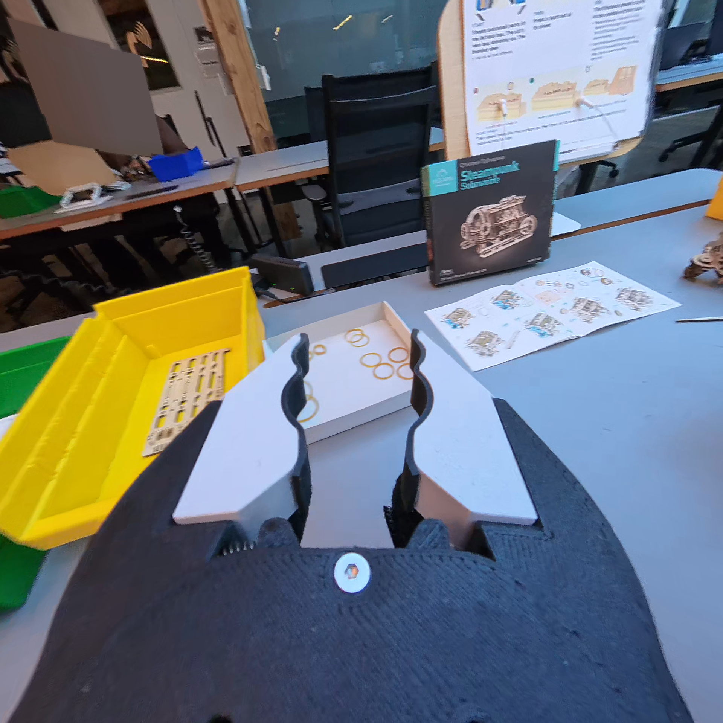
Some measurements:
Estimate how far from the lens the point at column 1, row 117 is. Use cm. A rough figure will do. 122 cm.
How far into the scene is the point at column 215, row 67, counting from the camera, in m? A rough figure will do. Depth: 3.28 m.
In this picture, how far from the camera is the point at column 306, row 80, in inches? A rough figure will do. The camera is 130 in from the point at column 306, row 80.
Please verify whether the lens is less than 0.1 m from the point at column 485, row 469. Yes.
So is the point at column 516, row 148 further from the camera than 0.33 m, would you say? Yes.
